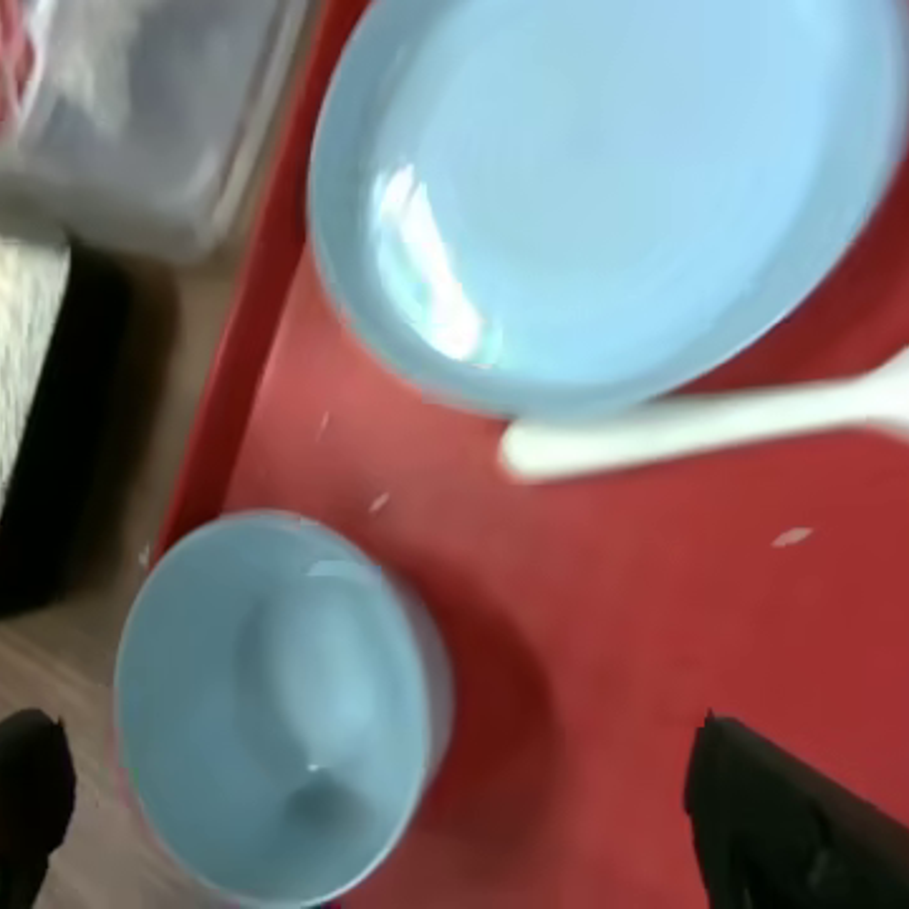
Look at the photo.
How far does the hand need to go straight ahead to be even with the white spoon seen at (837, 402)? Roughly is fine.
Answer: 14 cm.
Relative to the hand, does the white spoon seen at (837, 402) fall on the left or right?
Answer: Right.
